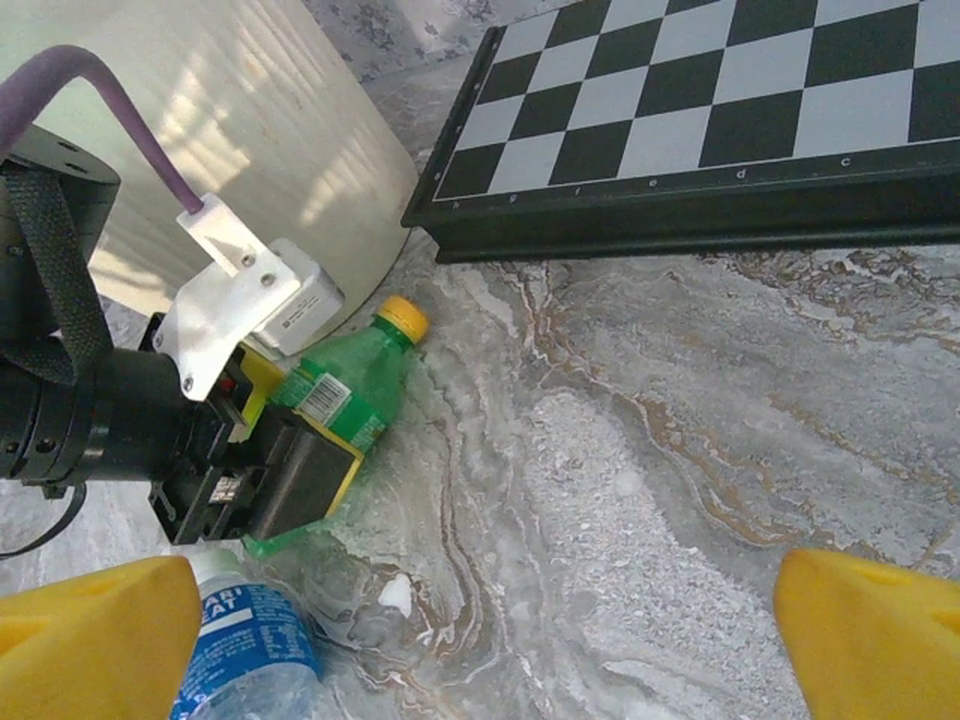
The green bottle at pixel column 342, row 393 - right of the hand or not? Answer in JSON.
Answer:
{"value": false}
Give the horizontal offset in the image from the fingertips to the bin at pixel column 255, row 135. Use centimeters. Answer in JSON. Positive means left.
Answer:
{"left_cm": 12}
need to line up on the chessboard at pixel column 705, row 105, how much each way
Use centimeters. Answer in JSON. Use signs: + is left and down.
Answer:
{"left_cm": -11, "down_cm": -6}
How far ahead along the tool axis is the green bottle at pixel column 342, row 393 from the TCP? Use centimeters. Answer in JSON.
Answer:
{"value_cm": 20}
